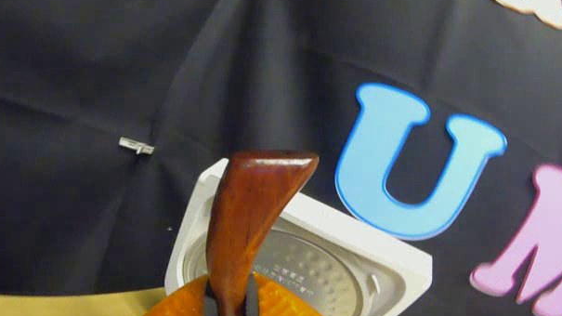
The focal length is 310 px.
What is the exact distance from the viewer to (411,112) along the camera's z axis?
0.561 m

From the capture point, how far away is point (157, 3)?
2.221 ft

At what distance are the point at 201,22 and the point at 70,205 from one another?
2.497 ft

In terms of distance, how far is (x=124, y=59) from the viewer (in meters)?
0.706

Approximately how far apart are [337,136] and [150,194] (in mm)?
504

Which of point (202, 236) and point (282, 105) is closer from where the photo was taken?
point (202, 236)

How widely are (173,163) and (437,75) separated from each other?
0.659 metres

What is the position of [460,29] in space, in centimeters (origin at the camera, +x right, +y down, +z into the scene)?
(41.4, -30.5, 51.2)

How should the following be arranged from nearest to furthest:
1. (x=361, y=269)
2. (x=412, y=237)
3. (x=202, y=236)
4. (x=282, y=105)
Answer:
(x=361, y=269), (x=202, y=236), (x=412, y=237), (x=282, y=105)

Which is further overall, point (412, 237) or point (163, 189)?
point (163, 189)

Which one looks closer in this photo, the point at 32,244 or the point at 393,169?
the point at 393,169

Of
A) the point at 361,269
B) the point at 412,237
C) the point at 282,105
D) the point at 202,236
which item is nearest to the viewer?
the point at 361,269

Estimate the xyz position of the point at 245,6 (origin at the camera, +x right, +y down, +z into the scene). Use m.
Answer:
(-0.076, -0.436, 0.661)

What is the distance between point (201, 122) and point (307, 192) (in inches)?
12.35

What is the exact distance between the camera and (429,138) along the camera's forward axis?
0.549 m

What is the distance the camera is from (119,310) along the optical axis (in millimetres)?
401

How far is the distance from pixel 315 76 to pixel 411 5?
0.309m

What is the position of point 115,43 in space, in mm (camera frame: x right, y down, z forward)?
(-458, -369, 687)

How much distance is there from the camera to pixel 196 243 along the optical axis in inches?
11.18

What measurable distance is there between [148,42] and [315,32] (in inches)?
17.82

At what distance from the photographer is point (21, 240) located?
0.678 meters

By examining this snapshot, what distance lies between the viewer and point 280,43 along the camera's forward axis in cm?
63.0

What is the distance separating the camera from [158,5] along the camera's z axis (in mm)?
678
